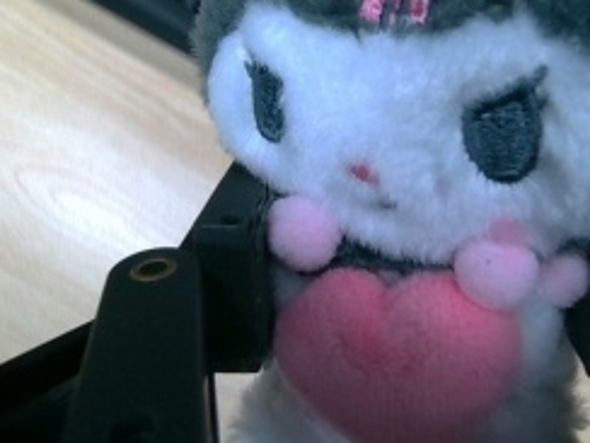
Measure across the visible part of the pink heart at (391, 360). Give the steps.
Actual size ≈ 3.5 cm
Opposite edges: (277, 355), (519, 366)
Apparent size = √((519 - 277)² + (366 - 355)²) = 242 px
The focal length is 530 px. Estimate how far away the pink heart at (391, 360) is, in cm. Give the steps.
Depth = focal length × actual size / apparent size = 530 × 3.5 / 242 = 7.7 cm
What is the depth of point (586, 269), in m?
0.080
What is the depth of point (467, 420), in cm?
7.2
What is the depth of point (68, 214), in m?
0.261
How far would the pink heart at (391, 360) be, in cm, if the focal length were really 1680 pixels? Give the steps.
Depth = focal length × actual size / apparent size = 1680 × 3.5 / 242 = 24.3 cm
